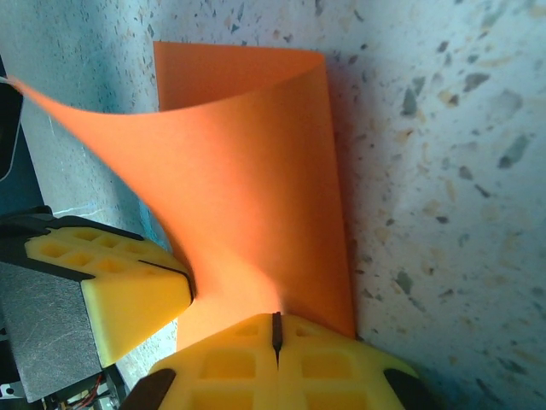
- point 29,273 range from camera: 11.2 cm
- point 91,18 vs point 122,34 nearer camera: point 122,34
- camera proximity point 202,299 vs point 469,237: point 469,237
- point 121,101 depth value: 15.3 cm
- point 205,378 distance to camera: 6.1 cm
